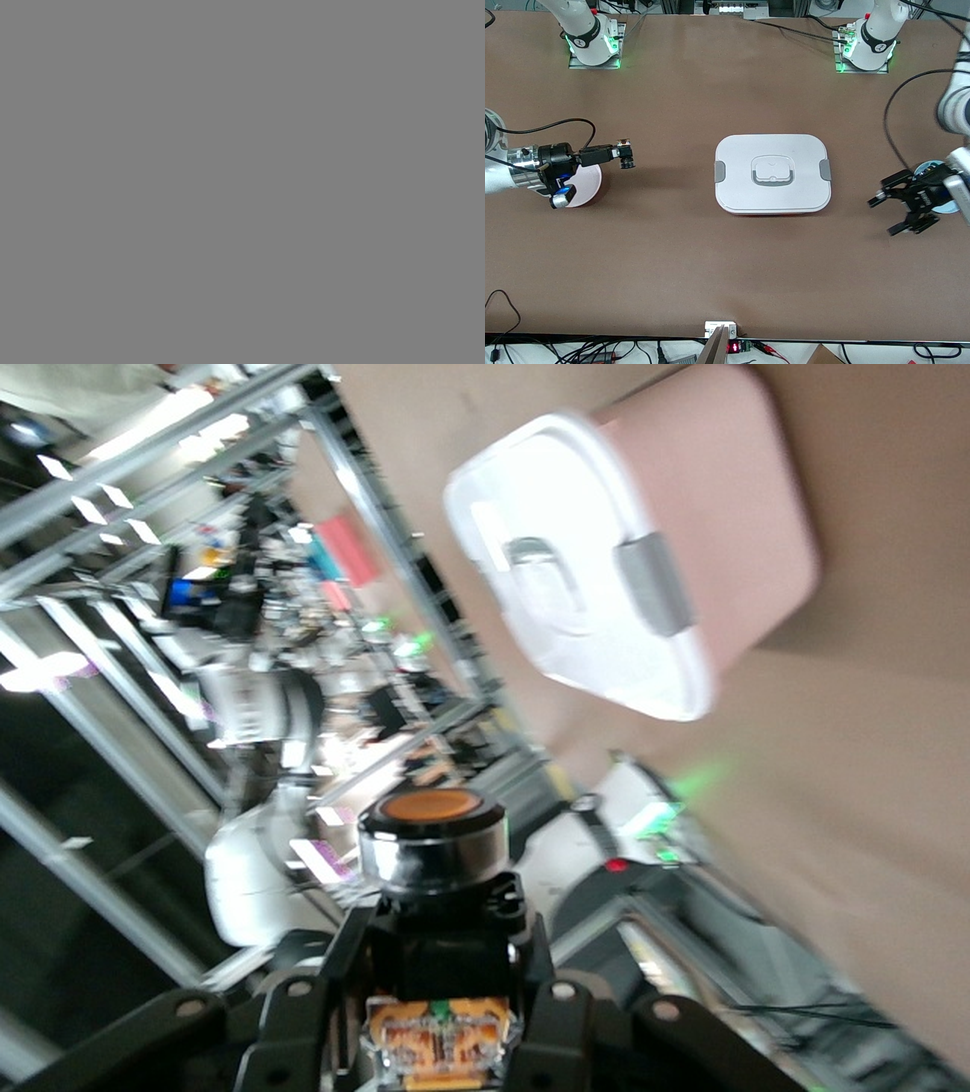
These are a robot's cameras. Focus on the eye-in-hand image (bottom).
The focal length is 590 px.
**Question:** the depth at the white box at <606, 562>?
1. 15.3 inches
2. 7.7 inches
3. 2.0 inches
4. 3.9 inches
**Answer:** 1. 15.3 inches

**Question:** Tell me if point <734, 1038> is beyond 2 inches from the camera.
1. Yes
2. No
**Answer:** 1. Yes

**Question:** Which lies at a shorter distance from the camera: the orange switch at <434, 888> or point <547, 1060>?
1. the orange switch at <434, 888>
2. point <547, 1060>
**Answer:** 2. point <547, 1060>

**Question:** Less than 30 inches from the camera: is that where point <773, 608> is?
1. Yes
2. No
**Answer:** 1. Yes

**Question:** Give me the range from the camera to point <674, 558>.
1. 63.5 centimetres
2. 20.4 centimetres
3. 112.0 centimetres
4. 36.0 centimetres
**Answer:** 4. 36.0 centimetres

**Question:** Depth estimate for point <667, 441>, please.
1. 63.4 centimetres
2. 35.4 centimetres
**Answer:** 2. 35.4 centimetres

